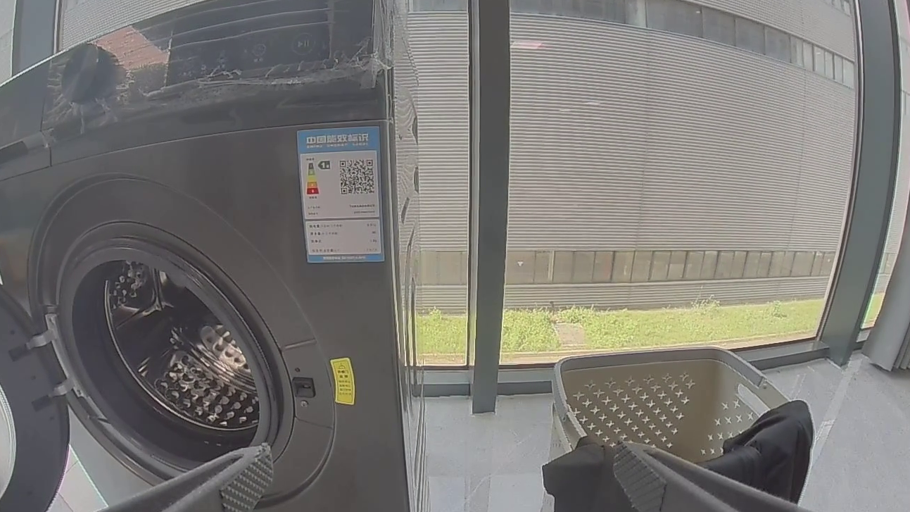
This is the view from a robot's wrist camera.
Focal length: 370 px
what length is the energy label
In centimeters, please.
10.9
